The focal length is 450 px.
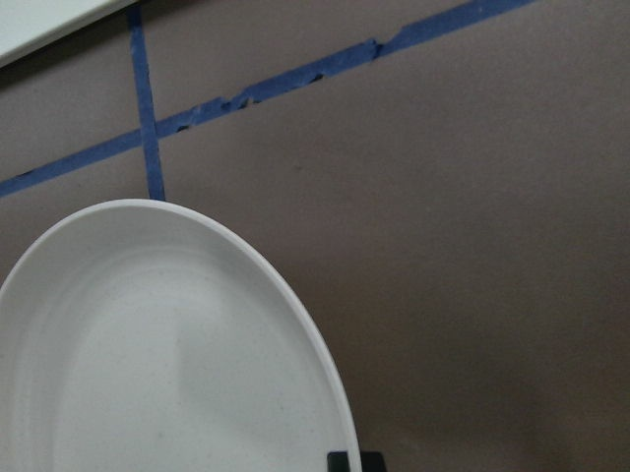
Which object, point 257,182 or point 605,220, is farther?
point 257,182

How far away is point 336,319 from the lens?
193mm

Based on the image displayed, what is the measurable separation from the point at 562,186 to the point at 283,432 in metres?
0.146

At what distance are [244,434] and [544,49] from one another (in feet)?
0.644

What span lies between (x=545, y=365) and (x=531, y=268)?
0.035 meters

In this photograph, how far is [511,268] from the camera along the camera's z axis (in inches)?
6.69

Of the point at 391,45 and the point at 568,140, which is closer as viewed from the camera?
the point at 568,140

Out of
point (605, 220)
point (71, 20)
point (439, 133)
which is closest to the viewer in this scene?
point (605, 220)

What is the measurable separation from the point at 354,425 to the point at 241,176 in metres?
0.121

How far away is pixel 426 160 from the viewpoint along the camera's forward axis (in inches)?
7.28

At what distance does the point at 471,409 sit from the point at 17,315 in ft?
0.701

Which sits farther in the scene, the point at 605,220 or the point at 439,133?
the point at 439,133

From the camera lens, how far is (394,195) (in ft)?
0.619

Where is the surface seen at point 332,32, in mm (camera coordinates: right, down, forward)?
(7, -91, 205)

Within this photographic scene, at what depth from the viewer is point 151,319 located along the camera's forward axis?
216mm

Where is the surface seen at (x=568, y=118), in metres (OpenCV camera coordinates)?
(0.093, -0.043, 0.167)

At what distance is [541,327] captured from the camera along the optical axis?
0.165m

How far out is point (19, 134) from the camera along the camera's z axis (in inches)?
10.95

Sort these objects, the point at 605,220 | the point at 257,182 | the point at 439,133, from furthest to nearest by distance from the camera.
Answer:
the point at 257,182 > the point at 439,133 > the point at 605,220

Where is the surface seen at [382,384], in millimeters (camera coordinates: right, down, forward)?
(27, 61, 184)

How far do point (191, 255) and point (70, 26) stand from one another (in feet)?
0.530

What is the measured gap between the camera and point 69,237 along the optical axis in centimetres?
20.6

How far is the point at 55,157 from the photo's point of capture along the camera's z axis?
26.4 centimetres
